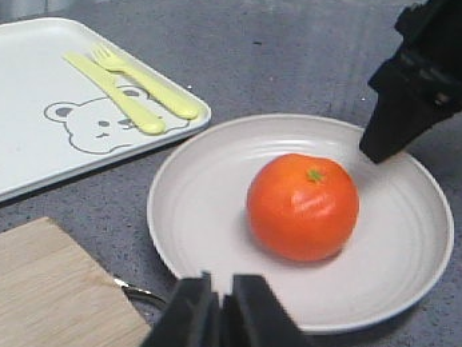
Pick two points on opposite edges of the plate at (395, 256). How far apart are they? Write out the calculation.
Real size ≈ 19.8 cm
Opposite edges: (166, 159), (439, 275)
Size in the image = √((439 - 166)² + (275 - 159)²) = 297 px
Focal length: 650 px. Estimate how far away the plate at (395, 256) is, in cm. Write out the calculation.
Distance = focal length · real size / size in the image = 650 · 19.8 / 297 = 43.3 cm
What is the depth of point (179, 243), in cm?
42.8
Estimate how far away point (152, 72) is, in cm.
62.9
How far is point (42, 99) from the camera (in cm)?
58.4
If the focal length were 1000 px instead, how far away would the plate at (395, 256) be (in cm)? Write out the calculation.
Distance = focal length · real size / size in the image = 1000 · 19.8 / 297 = 66.7 cm
